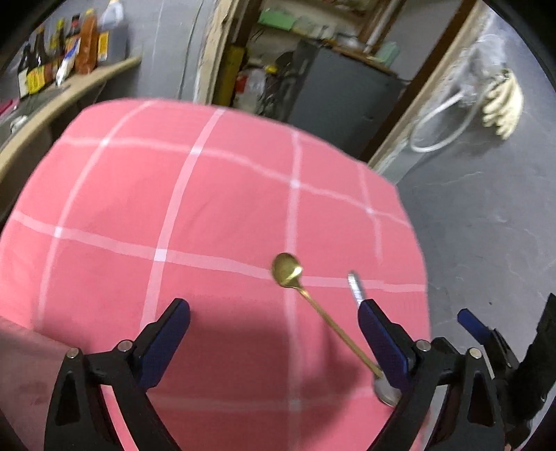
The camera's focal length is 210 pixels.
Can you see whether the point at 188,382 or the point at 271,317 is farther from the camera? the point at 271,317
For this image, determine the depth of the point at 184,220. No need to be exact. 0.16 m
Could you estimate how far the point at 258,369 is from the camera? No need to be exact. 0.13 m
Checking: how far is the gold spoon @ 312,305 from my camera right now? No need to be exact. 0.16 m
